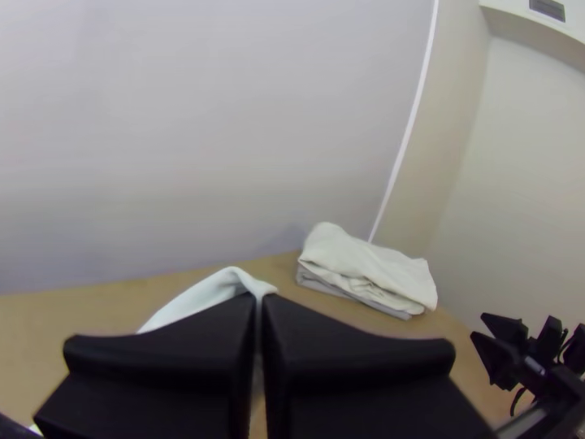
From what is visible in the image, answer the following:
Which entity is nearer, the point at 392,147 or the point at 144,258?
the point at 144,258

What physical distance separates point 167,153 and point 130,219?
0.499ft

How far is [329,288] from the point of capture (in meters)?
0.574

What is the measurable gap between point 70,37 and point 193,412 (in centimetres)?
50.0

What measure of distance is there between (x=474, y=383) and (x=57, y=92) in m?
0.913

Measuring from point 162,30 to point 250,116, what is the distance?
255mm

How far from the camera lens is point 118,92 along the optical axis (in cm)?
36.3

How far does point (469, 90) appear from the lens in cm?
116.8

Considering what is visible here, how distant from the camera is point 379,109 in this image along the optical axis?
31.57 inches

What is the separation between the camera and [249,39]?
0.458 meters

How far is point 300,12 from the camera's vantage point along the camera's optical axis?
483 millimetres

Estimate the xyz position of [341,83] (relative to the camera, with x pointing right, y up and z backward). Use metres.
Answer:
(0.135, 0.349, -0.657)

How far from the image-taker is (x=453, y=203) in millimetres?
1469

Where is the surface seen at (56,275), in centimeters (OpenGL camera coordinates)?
(-47.1, -11.3, -40.8)

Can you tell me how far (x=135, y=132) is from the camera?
41.8cm

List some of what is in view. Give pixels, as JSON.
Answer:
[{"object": "white t-shirt", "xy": [211, 290]}]

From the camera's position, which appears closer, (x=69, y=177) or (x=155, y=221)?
(x=69, y=177)

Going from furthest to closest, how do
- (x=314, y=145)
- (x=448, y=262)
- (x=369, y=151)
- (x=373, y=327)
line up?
(x=448, y=262) → (x=369, y=151) → (x=314, y=145) → (x=373, y=327)
